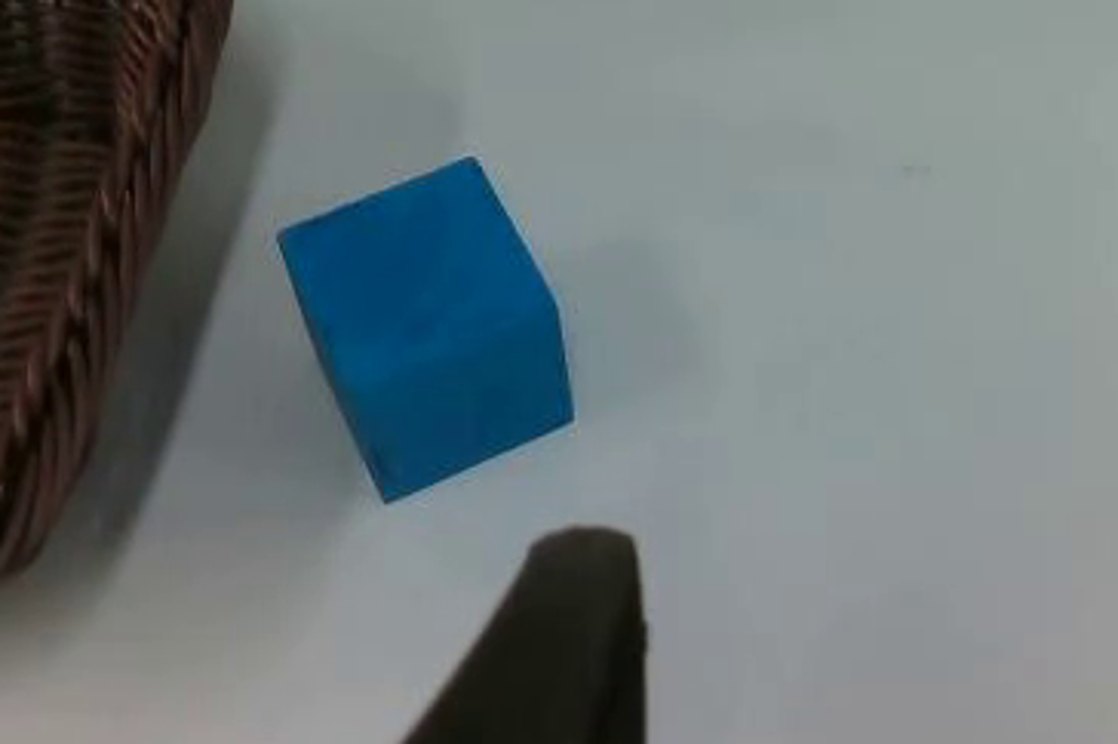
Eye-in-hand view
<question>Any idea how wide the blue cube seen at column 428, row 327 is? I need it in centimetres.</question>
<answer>Roughly 5.1 centimetres.</answer>
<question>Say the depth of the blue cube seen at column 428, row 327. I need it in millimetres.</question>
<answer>Roughly 407 millimetres.</answer>
